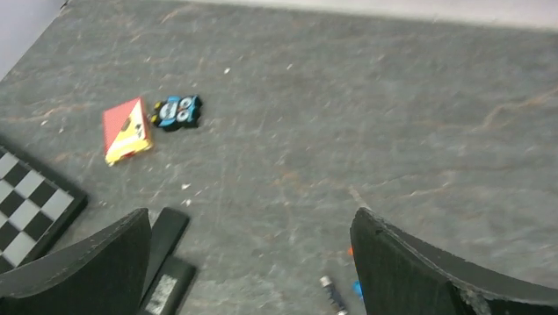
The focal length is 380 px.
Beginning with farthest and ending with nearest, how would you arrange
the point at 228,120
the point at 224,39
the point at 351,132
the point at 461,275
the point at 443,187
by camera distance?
the point at 224,39 → the point at 228,120 → the point at 351,132 → the point at 443,187 → the point at 461,275

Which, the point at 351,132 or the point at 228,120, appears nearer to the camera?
the point at 351,132

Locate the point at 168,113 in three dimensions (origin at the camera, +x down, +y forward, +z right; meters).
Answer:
(-0.063, 0.540, -0.160)

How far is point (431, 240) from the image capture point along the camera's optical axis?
1.300 ft

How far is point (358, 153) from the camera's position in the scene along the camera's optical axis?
46.8 centimetres

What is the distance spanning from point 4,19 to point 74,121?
0.363 m

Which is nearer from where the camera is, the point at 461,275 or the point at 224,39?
the point at 461,275

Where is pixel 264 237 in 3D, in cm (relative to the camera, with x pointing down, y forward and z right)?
(9.2, 43.2, -1.7)

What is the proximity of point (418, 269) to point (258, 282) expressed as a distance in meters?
0.338

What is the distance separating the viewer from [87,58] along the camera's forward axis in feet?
2.237

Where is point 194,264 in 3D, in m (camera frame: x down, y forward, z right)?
(0.124, 0.429, -0.098)

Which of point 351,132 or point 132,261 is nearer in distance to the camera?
point 132,261

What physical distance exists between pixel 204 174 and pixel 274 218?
0.386 feet

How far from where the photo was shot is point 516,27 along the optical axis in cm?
52.4

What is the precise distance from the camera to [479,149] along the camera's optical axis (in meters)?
0.441

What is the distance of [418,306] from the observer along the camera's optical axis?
91mm

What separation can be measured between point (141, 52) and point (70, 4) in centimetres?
28.6

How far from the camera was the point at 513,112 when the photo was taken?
1.500 ft

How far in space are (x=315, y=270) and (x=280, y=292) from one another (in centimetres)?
4.4

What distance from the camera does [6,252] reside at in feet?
1.521

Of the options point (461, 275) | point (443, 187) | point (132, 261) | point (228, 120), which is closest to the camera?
point (461, 275)

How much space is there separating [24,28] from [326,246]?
0.811m

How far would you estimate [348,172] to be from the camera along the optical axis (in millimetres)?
457
